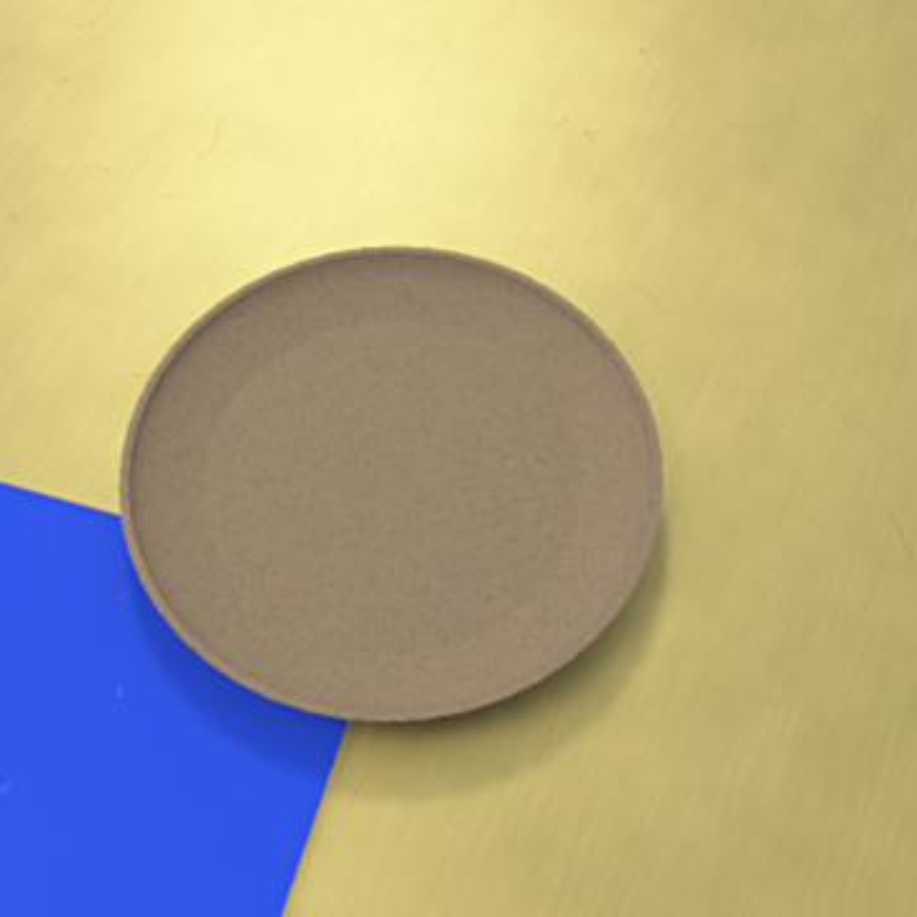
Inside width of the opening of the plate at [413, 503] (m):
0.143
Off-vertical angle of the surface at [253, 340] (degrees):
71
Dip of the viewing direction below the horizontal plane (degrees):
60
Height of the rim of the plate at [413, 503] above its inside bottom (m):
0.009
